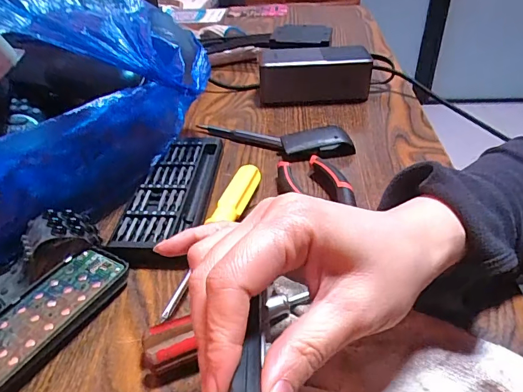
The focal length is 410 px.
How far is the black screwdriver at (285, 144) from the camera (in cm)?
41.8
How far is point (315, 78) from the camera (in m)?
0.474
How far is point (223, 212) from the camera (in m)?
0.291
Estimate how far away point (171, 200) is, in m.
0.338
